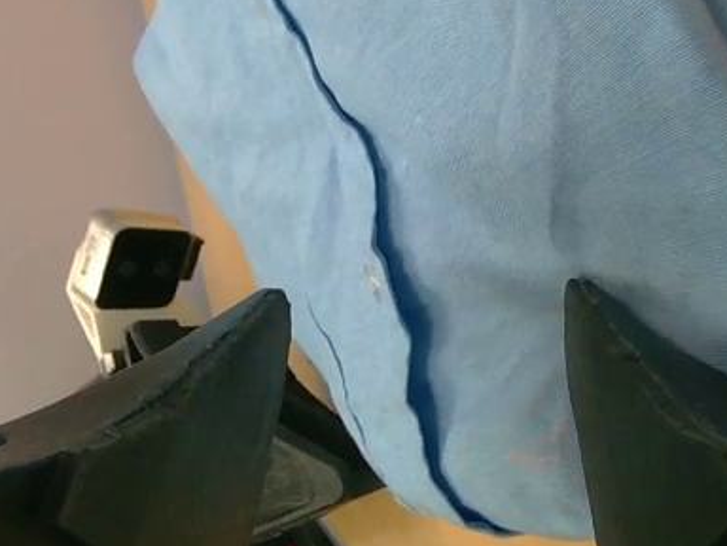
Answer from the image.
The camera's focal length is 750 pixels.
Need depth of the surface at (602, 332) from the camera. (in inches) 4.4
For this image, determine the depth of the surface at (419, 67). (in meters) 0.149
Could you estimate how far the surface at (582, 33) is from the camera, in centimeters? 10.8
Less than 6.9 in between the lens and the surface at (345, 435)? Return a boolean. false
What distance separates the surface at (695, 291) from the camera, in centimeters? 10.7
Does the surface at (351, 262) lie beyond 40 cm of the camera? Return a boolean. false
